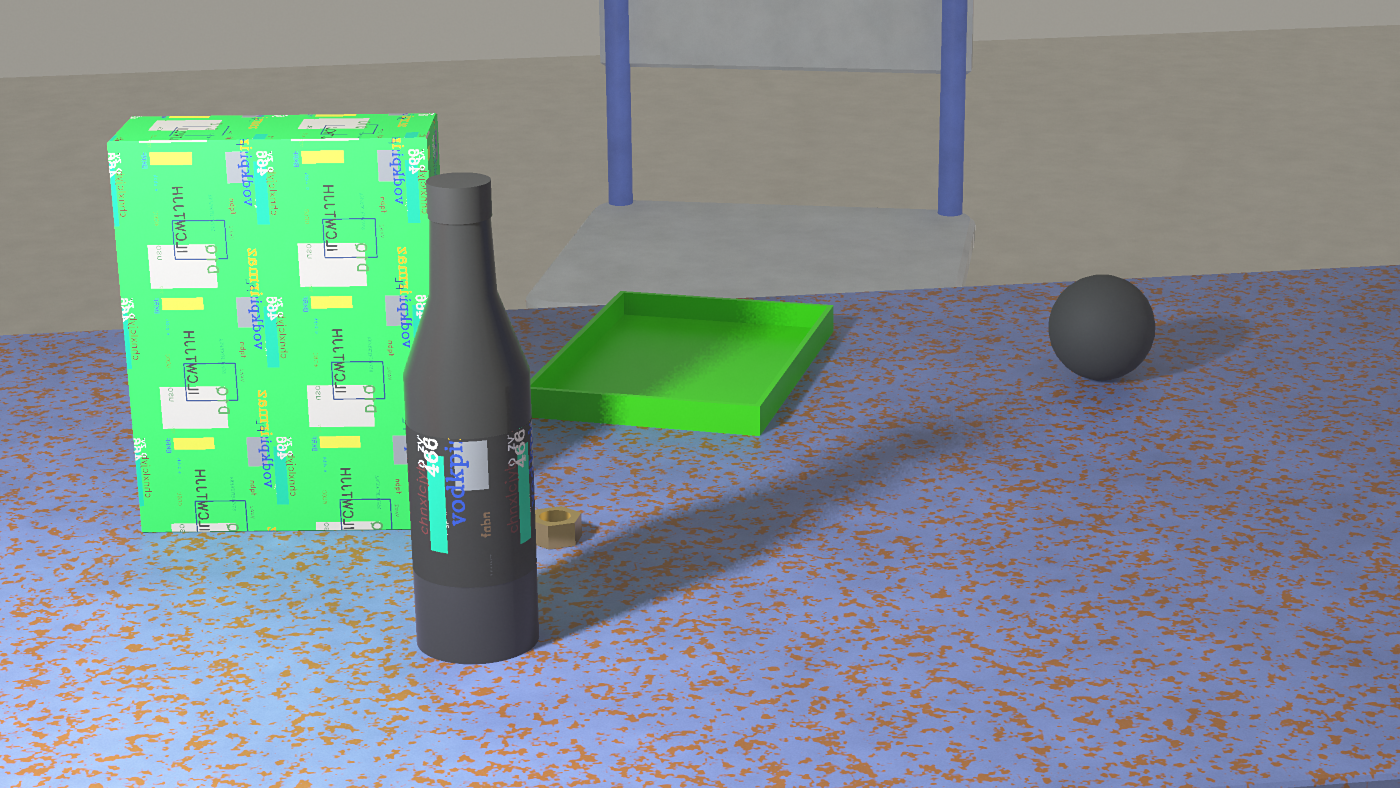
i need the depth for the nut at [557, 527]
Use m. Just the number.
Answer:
1.34
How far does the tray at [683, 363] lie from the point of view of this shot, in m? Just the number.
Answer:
1.63
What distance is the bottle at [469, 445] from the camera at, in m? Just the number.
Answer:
1.17
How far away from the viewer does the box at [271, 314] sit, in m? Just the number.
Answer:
1.33
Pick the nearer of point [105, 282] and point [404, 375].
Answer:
point [404, 375]
